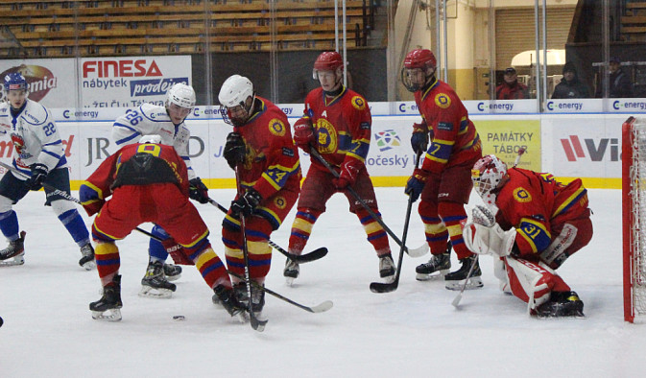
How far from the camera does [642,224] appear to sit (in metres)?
6.75

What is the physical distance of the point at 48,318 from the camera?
7.50 metres

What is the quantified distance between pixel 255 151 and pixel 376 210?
1483mm

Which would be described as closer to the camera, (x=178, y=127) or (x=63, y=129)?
(x=178, y=127)

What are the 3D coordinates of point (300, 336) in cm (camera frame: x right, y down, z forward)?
(-9, 57, 671)

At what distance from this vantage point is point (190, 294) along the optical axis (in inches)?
331

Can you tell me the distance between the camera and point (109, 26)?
1914cm

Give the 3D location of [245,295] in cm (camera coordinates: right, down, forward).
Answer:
(-34, 47, 754)

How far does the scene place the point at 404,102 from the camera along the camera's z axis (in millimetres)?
17609

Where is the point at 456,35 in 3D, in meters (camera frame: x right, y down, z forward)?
(1.37, -1.59, 17.77)

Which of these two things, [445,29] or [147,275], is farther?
[445,29]

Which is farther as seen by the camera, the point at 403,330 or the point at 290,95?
the point at 290,95

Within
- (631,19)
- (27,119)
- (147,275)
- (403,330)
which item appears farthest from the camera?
(631,19)

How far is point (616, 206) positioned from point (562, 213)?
632 cm

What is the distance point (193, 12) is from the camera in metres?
18.7

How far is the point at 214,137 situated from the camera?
16.8 m

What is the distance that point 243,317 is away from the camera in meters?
7.05

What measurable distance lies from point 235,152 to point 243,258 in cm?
51

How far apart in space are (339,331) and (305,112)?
253 centimetres

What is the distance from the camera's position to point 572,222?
727 centimetres

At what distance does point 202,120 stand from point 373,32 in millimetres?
2240

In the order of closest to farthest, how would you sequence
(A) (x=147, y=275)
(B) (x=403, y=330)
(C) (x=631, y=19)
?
(B) (x=403, y=330), (A) (x=147, y=275), (C) (x=631, y=19)

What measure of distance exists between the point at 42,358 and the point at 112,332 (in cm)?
76
